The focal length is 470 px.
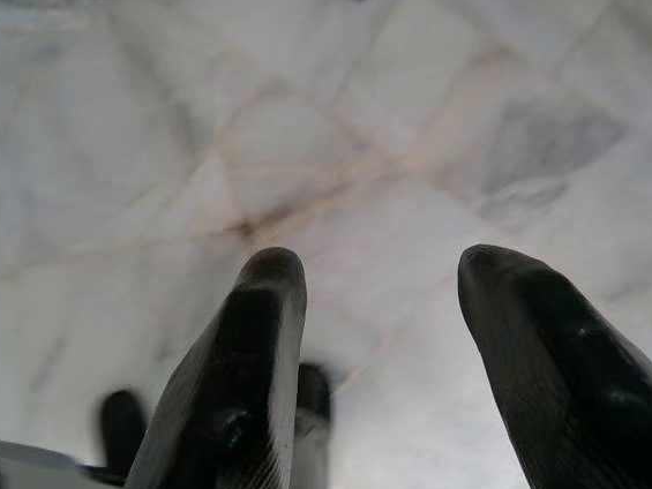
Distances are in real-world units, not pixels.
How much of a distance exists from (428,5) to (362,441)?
710mm

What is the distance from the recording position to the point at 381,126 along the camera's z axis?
0.72 m

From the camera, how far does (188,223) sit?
71.3 cm

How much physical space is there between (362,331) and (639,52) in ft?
2.24

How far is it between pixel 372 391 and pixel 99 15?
2.616 feet

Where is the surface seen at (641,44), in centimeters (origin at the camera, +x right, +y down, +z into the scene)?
(55.0, -35.0, 79.3)

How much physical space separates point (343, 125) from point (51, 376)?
0.57m

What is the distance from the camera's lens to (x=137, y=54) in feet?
2.67

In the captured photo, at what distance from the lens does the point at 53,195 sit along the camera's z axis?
2.584 feet

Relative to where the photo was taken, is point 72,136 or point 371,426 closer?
point 371,426

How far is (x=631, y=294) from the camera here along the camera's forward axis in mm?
656

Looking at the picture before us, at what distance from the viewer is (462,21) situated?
78.5 cm

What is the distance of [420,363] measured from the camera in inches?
25.91

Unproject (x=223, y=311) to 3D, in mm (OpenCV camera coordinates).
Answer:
(-15, 10, 68)

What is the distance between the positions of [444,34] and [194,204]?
0.50 metres

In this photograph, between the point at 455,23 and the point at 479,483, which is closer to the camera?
the point at 479,483

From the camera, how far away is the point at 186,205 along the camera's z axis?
721mm

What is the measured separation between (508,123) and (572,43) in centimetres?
22.5

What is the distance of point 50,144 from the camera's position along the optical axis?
812 mm

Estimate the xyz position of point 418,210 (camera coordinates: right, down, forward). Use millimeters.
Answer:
(137, -50, 687)
